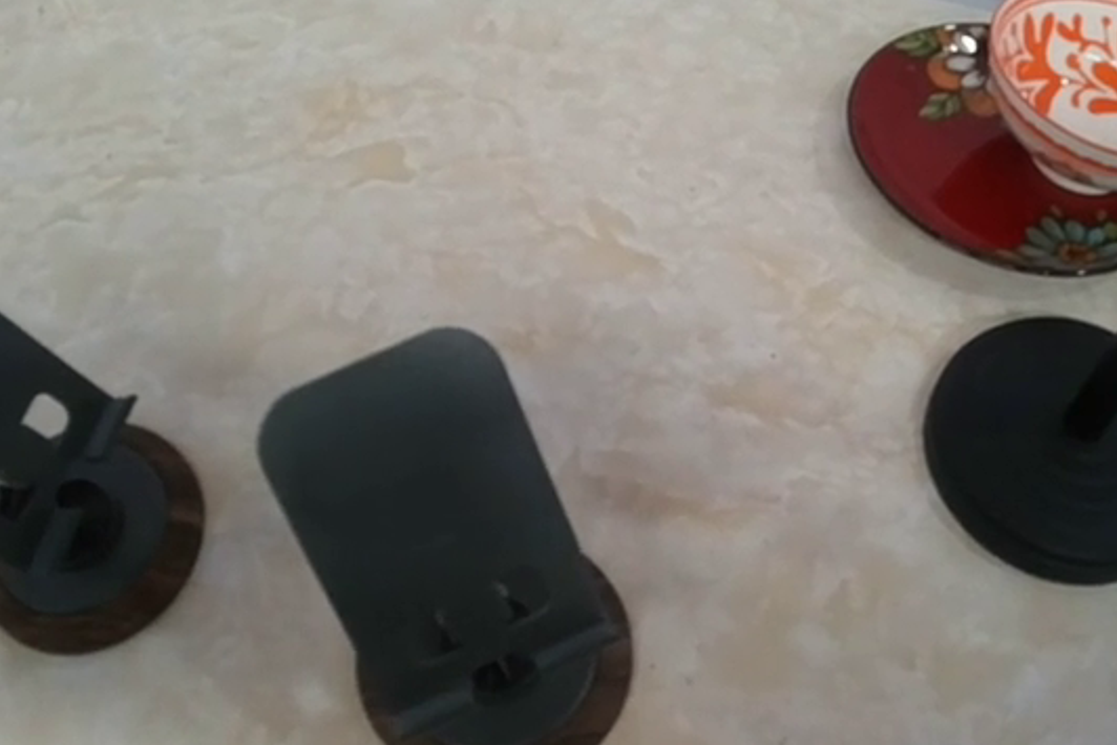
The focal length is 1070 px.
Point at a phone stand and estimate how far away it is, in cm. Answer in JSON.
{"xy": [410, 481], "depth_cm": 27.5}
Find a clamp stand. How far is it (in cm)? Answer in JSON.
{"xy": [1063, 439], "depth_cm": 38.6}
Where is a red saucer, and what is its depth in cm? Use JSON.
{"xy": [933, 143], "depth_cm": 47.4}
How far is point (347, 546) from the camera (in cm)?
27.5
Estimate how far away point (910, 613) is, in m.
0.371
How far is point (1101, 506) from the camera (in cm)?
37.6
